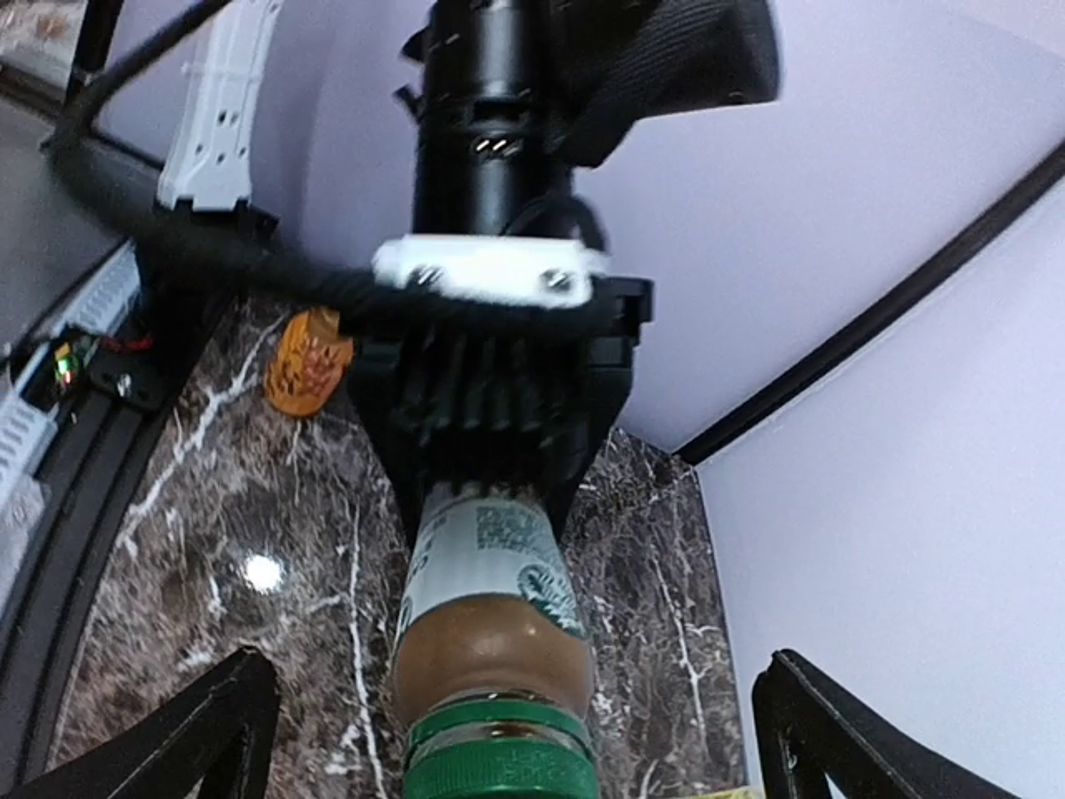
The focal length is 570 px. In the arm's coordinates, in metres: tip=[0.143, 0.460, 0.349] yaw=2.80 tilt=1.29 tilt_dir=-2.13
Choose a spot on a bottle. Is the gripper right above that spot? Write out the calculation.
Bottle: at (493, 678)
Where the gripper would land: (469, 706)
Offset right in the image ≈ 0.006 m
Offset up in the image ≈ 0.007 m
Image right, in the arm's axes = (cos(yaw), sin(yaw)) = (cos(2.80), sin(2.80)) = (-0.942, 0.335)
Image up, in the arm's axes = (-sin(yaw), cos(yaw)) = (-0.335, -0.942)
Move = offset right × image right + offset up × image up = 0.006 × (-0.942, 0.335) + 0.007 × (-0.335, -0.942) = (-0.008, -0.005) m
Target = tip + move = (0.143, 0.460) + (-0.008, -0.005) = (0.135, 0.455) m
Length of the move = √((-0.008)² + (-0.005)²) = 0.009 m
Lined up (within 0.02 m)? 0.009 < 0.02, so yes
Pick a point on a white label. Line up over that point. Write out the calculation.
White label: at (483, 545)
Where the gripper would land: (469, 706)
Offset right in the image ≈ 0.008 m
Offset up in the image ≈ 0.045 m
Image right, in the arm's axes = (cos(yaw), sin(yaw)) = (cos(2.80), sin(2.80)) = (-0.942, 0.335)
Image up, in the arm's axes = (-sin(yaw), cos(yaw)) = (-0.335, -0.942)
Move = offset right × image right + offset up × image up = 0.008 × (-0.942, 0.335) + 0.045 × (-0.335, -0.942) = (-0.023, -0.040) m
Target = tip + move = (0.143, 0.460) + (-0.023, -0.040) = (0.120, 0.420) m
Length of the move = √((-0.023)² + (-0.040)²) = 0.046 m
Lined up already (within 0.02 m)? 0.046 ≥ 0.02, so no
